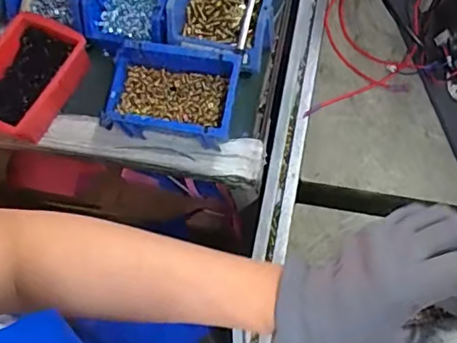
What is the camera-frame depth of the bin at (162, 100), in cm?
62.7
